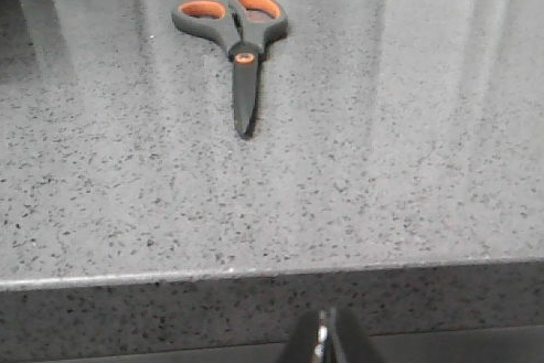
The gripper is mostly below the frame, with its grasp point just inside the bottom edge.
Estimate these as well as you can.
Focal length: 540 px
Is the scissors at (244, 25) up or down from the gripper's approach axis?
Up.
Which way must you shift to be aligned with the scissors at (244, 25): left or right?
Left.
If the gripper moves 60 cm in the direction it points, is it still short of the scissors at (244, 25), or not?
No.
